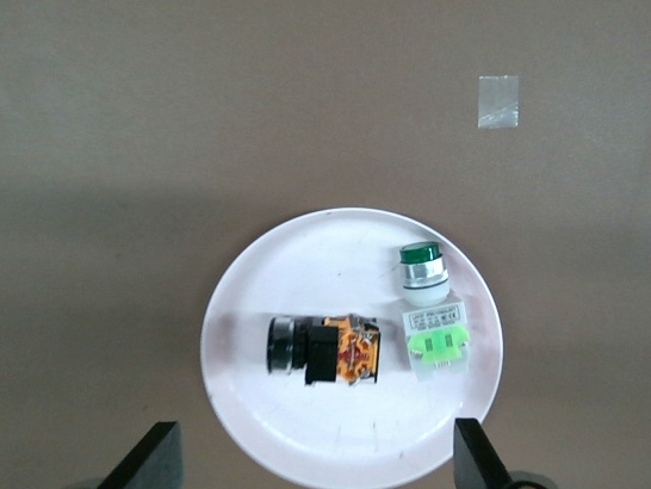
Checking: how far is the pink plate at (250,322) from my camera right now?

29.8 cm.

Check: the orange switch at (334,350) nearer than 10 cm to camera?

Nope.

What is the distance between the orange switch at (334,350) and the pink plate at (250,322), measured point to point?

Roughly 6.1 cm in a straight line.

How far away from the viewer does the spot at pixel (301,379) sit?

Close to 30.3 cm.

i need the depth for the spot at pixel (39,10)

27.9 cm, roughly.

